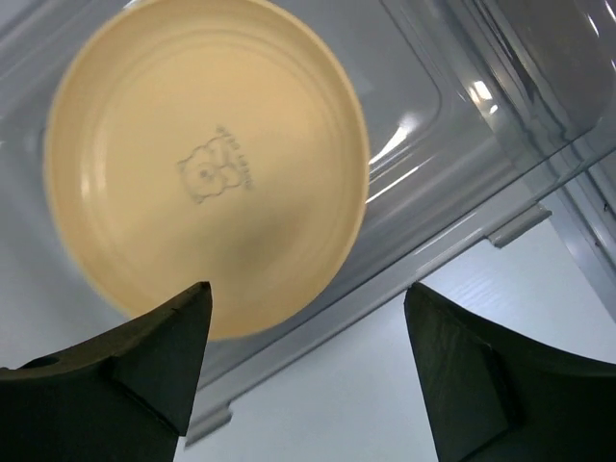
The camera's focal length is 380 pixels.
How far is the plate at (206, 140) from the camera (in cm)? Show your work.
Real size ≈ 19.5 cm
Edges: (44, 169), (368, 169)
Size in the image = 368 - 44 = 324 px
Distance from the camera = focal length × real size / size in the image = 380 × 19.5 / 324 = 22.9 cm
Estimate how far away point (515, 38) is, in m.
0.274
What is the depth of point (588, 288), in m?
0.295
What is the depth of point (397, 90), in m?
0.283
